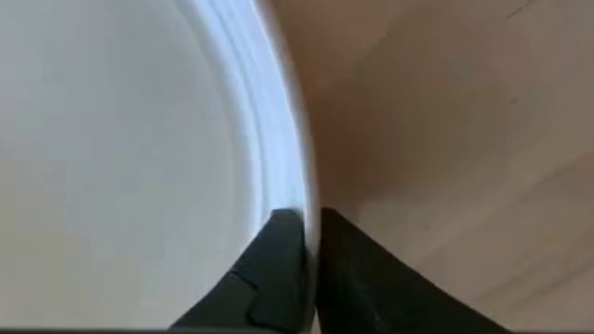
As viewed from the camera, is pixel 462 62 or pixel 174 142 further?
pixel 174 142

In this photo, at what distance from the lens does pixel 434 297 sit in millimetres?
68

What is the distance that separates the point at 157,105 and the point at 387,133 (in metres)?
0.06

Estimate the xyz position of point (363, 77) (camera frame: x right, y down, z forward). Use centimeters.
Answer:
(1.4, -1.9, 10.7)

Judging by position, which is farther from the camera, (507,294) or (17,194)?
(17,194)

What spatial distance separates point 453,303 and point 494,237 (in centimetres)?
5.4

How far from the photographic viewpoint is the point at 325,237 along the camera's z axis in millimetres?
91

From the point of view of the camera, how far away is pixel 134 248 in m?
0.14

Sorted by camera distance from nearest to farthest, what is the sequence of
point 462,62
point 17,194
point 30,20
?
point 462,62, point 30,20, point 17,194

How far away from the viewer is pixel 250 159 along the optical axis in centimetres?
11.6

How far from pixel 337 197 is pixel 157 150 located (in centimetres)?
4.8

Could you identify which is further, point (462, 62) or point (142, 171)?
point (142, 171)

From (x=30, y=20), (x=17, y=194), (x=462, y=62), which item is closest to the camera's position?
(x=462, y=62)

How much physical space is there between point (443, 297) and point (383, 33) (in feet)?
0.18

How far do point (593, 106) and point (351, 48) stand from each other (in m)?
0.05

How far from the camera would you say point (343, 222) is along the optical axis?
9.8cm

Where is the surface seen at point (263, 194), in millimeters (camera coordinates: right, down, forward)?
(-8, 6, 117)

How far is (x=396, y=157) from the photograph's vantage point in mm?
113

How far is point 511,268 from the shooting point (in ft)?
0.39

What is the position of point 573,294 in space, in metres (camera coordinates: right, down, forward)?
(0.062, 0.029, 0.117)

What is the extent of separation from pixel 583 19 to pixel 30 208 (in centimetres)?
15.0

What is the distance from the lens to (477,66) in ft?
0.33

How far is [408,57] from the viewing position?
10.4cm
